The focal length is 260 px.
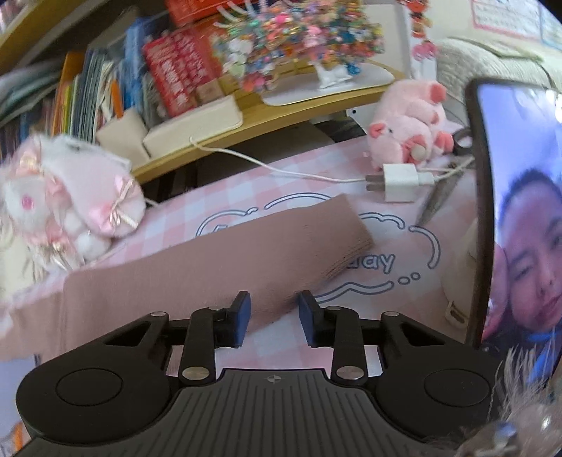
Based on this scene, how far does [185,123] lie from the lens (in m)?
0.288

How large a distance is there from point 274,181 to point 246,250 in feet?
0.344

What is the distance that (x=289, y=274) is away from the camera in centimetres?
17.4

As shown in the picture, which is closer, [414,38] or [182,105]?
[414,38]

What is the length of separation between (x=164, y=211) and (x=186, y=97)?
0.508ft

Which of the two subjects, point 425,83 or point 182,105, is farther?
point 182,105

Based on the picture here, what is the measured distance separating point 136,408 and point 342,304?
0.141 metres

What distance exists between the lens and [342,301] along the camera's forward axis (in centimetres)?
16.2

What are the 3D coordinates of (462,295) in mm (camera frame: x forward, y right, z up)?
(122, 112, -36)

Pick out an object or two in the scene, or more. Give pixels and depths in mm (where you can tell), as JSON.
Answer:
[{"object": "pink pig plush", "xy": [411, 127], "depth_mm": 189}, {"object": "white charger", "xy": [400, 183], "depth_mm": 188}, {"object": "upright phone screen", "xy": [520, 211]}, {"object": "brown sleeve", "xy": [246, 253], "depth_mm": 186}]

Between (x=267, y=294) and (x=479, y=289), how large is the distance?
0.125 meters

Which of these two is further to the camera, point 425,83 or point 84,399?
point 425,83

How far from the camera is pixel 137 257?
0.249 m

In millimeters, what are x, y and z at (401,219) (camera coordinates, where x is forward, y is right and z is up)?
(190, 103, 11)

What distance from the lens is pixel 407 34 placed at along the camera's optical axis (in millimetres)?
196

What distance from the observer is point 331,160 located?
0.265 metres

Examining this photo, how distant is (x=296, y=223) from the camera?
203 mm

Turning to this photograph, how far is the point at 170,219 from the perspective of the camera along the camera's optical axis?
0.274 m
